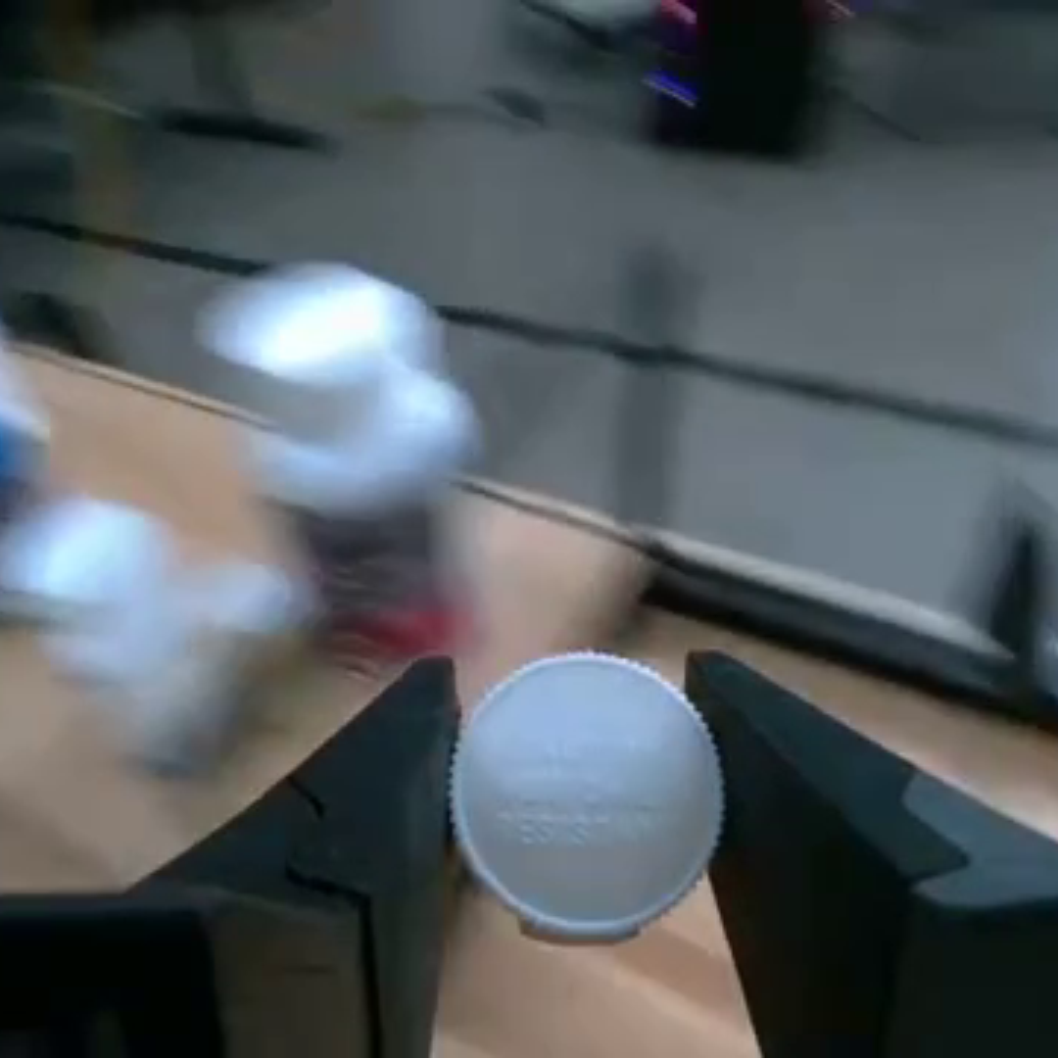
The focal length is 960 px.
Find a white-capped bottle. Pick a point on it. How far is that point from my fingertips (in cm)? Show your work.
Where the fingertips would meet: at (585, 692), depth: about 10.9 cm
White-capped bottle: at (589, 794), depth: about 9.0 cm
Ahead = object depth - fingertip depth = 9.0 - 10.9 = -1.9 cm
Right of the fingertips: about -0.1 cm
Down from the fingertips: about 0.7 cm
Straight-line distance = sqrt(ahead^2 + right^2 + down^2) = sqrt((-1.9)^2 + (-0.1)^2 + 0.7^2) = 2.0 cm
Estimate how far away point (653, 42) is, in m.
2.774
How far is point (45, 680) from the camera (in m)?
0.354
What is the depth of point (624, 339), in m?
1.928
